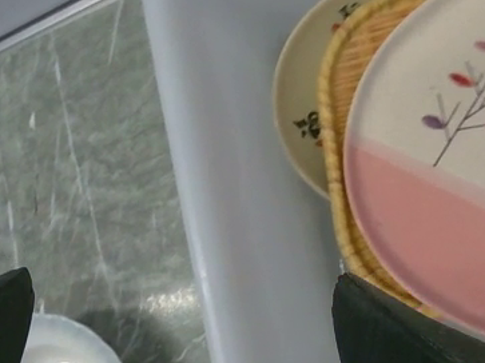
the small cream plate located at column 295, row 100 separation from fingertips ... 22.6 centimetres
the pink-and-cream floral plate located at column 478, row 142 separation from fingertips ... 21.8 centimetres
